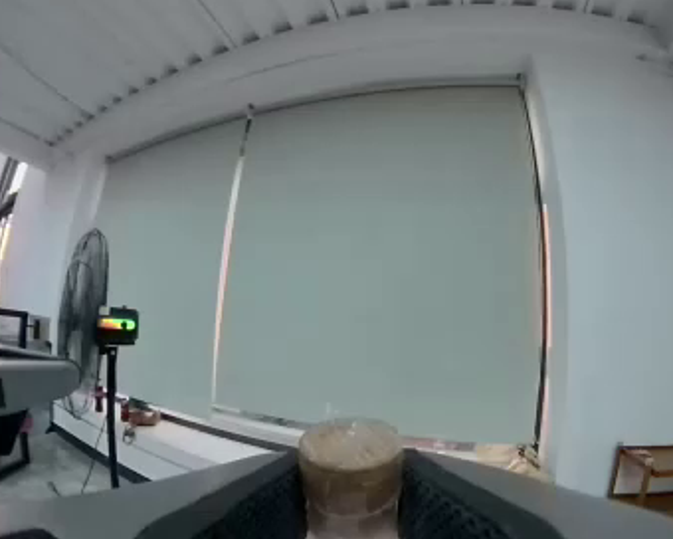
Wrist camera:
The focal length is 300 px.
Operator: Distance of the spot at 466,379 from the lens (m)? Number only.
Robot: 1.24
Operator: Distance of the spot at 169,335 from the lens (m)? Number only.
Robot: 1.82
Operator: Distance of the spot at 159,266 from the lens (m)? Number only.
Robot: 1.96
Operator: Distance of the spot at 472,121 from the lens (m)? Number only.
Robot: 1.47
